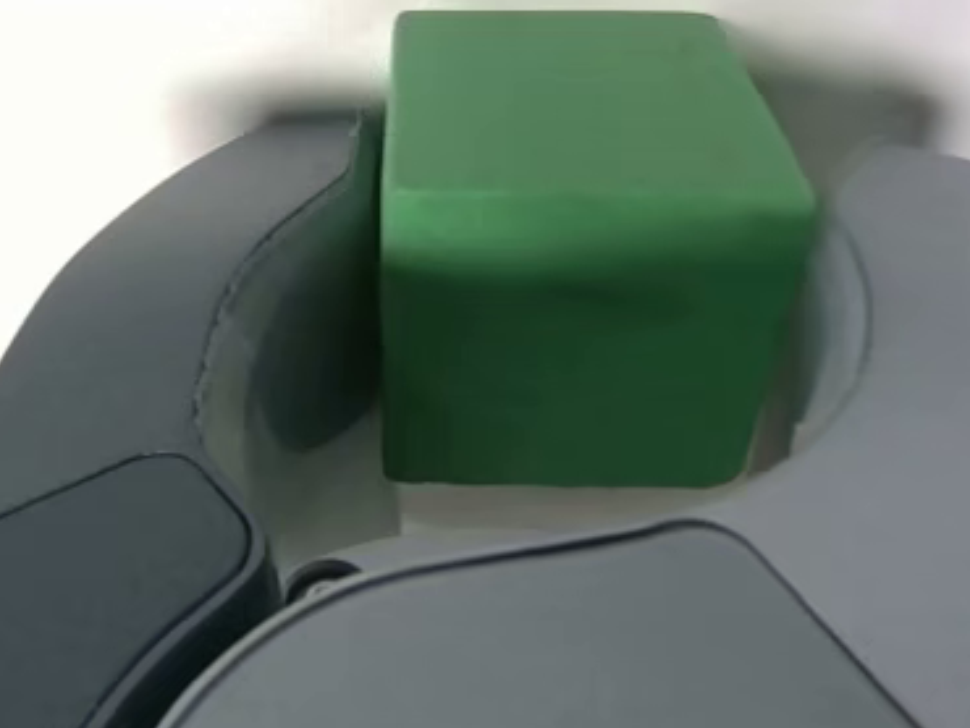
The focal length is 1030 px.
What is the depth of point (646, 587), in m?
0.059
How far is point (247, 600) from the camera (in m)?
0.068
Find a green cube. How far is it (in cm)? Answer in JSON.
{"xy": [599, 208], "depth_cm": 9.0}
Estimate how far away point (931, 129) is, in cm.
12.8
